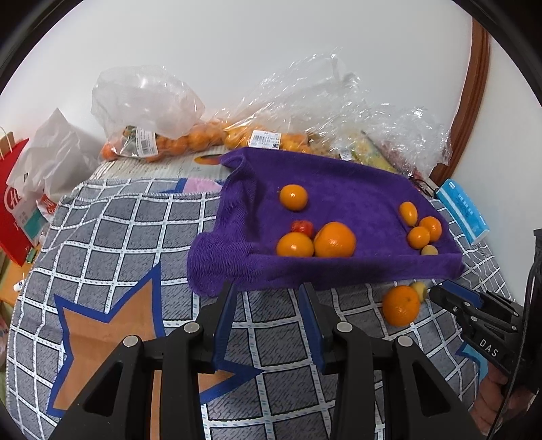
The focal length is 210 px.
The spot at pixel (126, 95) is at a depth of 167mm.
The z-distance from the camera to the spot at pixel (110, 190) is 224mm.
Looking through the camera, the spot at pixel (336, 246) is about 179mm away.
